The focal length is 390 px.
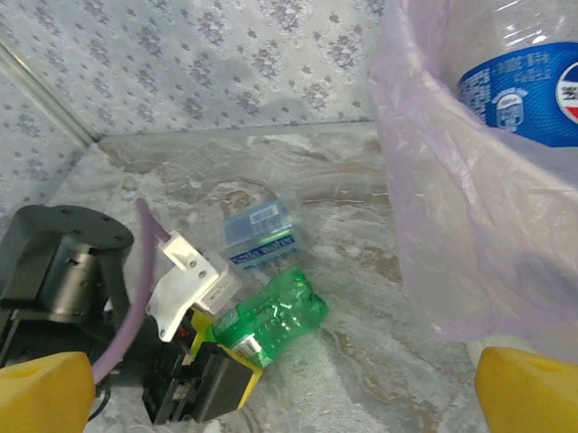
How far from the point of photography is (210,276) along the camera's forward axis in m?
0.30

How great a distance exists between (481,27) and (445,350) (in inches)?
10.37

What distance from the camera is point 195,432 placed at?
0.38m

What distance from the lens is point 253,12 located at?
1.626ft

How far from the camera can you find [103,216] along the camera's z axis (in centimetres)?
27.4

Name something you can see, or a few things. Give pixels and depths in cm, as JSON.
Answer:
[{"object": "blue-labelled bottle", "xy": [538, 93], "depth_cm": 15.2}, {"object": "bin", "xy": [459, 231], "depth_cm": 11.0}]

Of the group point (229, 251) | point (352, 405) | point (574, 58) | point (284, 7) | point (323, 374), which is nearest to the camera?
point (574, 58)

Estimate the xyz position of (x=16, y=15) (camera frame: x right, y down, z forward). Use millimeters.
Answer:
(-444, -328, 624)

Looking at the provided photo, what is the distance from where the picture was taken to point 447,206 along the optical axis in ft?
0.36

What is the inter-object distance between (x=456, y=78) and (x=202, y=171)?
481 mm

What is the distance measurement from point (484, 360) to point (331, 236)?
0.37 m

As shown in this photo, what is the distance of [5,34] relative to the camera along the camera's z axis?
0.67 m

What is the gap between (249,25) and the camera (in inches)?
20.21

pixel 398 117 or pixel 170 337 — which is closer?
pixel 398 117

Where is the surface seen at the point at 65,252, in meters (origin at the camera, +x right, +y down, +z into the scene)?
(-0.134, 0.022, 0.229)

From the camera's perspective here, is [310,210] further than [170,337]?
Yes

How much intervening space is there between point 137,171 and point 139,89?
0.14 meters

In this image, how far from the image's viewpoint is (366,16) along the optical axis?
0.46 m
